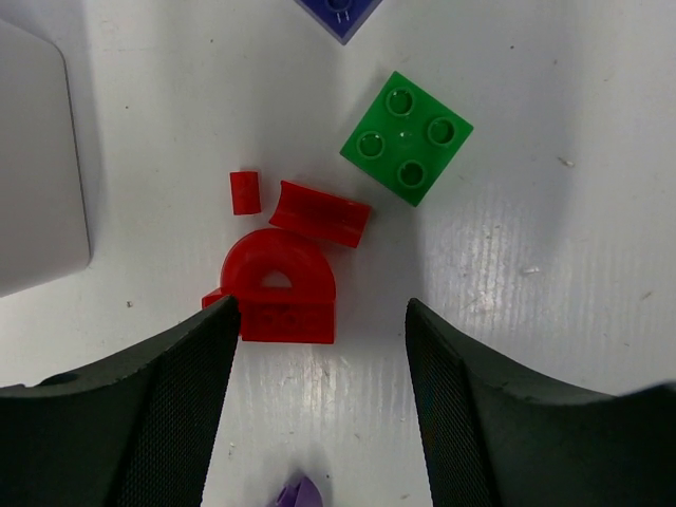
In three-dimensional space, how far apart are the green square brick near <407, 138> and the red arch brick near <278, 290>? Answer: 2.8 inches.
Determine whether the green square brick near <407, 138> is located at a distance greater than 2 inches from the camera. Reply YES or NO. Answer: YES.
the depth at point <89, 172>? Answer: 6.5 inches.
